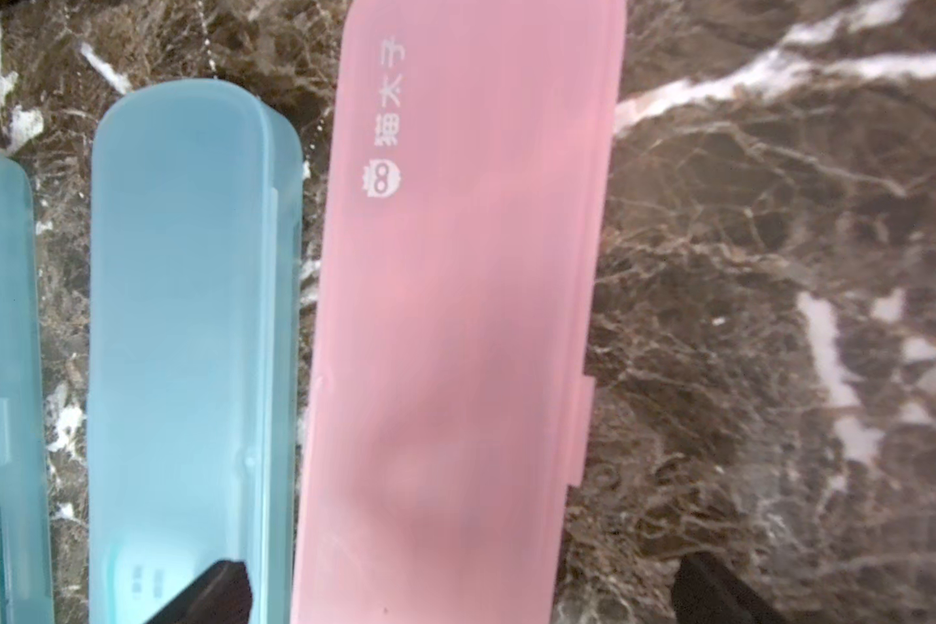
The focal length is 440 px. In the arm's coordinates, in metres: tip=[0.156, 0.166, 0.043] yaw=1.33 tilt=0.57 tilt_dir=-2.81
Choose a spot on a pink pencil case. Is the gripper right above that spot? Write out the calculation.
Pink pencil case: pixel (448, 422)
Spot straight below the gripper: (479, 548)
Gap right in the picture ≈ -0.008 m
Gap up in the picture ≈ 0.029 m
Picture right, in the arm's axes = (cos(yaw), sin(yaw)) = (cos(1.33), sin(1.33)) = (0.238, 0.971)
Picture up, in the arm's axes = (-sin(yaw), cos(yaw)) = (-0.971, 0.238)
Move = gap right × picture right + gap up × picture up = -0.008 × (0.238, 0.971) + 0.029 × (-0.971, 0.238) = (-0.030, -0.001) m
Goal = tip + move = (0.156, 0.166) + (-0.030, -0.001) = (0.126, 0.165) m
Length of the move = √((-0.030)² + (-0.001)²) = 0.030 m
Lined up (within 0.02 m)? 0.030 ≥ 0.02, so no
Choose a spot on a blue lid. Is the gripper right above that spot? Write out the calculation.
Blue lid: pixel (195, 152)
Spot straight below the gripper: (479, 548)
Gap right in the picture ≈ -0.090 m
Gap up in the picture ≈ 0.102 m
Picture right, in the arm's axes = (cos(yaw), sin(yaw)) = (cos(1.33), sin(1.33)) = (0.238, 0.971)
Picture up, in the arm's axes = (-sin(yaw), cos(yaw)) = (-0.971, 0.238)
Move = gap right × picture right + gap up × picture up = -0.090 × (0.238, 0.971) + 0.102 × (-0.971, 0.238) = (-0.120, -0.063) m
Goal = tip + move = (0.156, 0.166) + (-0.120, -0.063) = (0.036, 0.103) m
Length of the move = √((-0.120)² + (-0.063)²) = 0.136 m
Lined up (within 0.02 m)? 0.136 ≥ 0.02, so no
